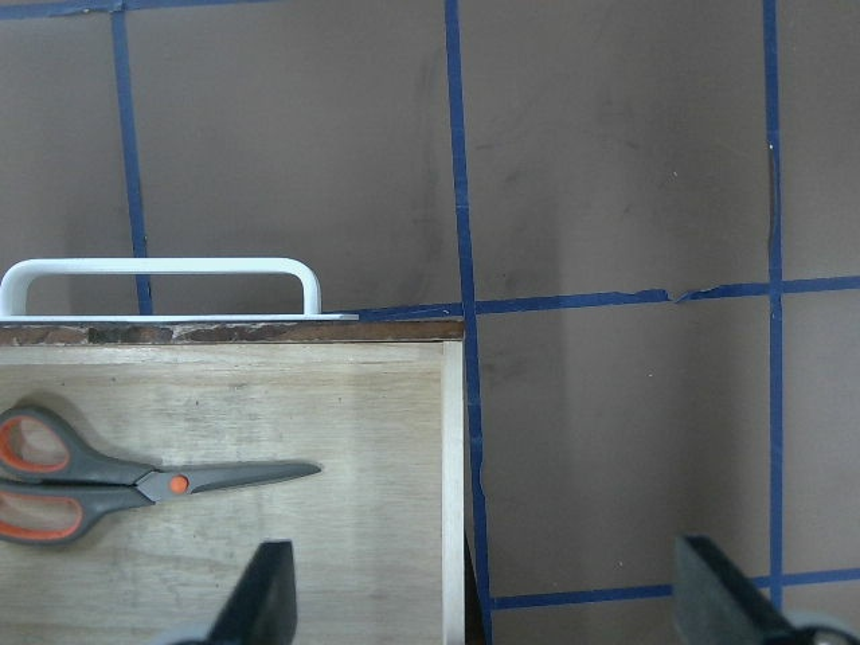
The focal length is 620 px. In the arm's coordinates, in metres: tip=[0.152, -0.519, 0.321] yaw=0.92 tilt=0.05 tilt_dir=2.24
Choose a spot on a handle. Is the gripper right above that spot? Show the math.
Handle: at (24, 272)
Spot straight below the gripper: (452, 420)
Error right in the picture ≈ -0.224 m
Error up in the picture ≈ 0.083 m
Picture right, in the arm's axes = (cos(yaw), sin(yaw)) = (cos(0.92), sin(0.92)) = (0.606, 0.796)
Picture up, in the arm's axes = (-sin(yaw), cos(yaw)) = (-0.796, 0.606)
Move = error right × picture right + error up × picture up = -0.224 × (0.606, 0.796) + 0.083 × (-0.796, 0.606) = (-0.202, -0.128) m
New position = tip + move = (0.152, -0.519) + (-0.202, -0.128) = (-0.050, -0.647) m
Distance to move = √((-0.202)² + (-0.128)²) = 0.239 m
Lined up (within 0.02 m)? 0.239 ≥ 0.02, so no
